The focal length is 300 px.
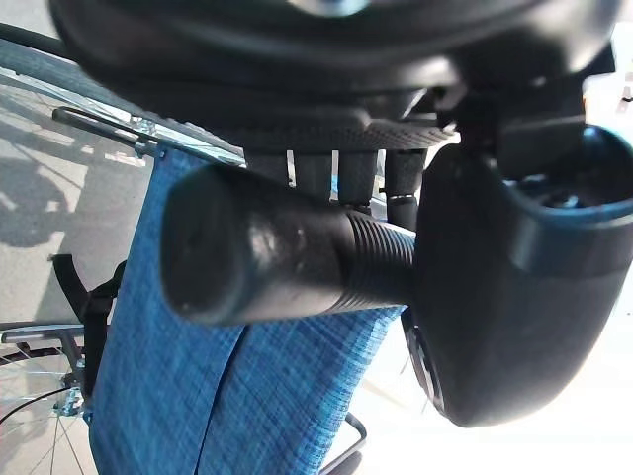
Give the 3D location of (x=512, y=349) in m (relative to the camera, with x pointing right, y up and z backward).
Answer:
(0.040, -0.022, -0.066)

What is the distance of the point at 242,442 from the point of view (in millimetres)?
214

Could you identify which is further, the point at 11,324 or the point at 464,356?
the point at 11,324

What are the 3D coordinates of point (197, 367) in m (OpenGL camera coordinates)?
(-0.113, -0.102, -0.254)

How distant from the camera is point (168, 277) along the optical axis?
6.8 centimetres

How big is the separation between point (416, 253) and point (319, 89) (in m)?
0.050

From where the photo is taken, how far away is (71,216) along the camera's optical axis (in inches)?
27.83

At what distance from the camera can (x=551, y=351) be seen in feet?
0.213

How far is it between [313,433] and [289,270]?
0.166m

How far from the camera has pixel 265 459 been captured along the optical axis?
0.204 m

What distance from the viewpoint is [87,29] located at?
0.126 ft

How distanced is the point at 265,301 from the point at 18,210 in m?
0.863

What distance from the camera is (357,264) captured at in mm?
82

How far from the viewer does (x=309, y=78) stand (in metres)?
0.046

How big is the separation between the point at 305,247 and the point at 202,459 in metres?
0.256

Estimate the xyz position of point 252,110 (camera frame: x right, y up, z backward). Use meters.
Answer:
(-0.014, 0.025, -0.054)

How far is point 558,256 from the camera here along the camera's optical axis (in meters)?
0.054

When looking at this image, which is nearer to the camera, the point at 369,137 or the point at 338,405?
the point at 369,137

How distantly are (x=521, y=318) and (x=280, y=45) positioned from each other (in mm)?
65

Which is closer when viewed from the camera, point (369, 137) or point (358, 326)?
point (369, 137)

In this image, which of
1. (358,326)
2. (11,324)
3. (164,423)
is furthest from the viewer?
(11,324)

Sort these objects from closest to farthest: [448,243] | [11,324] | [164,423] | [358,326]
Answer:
[448,243]
[358,326]
[164,423]
[11,324]

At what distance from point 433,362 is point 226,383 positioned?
19.6 centimetres
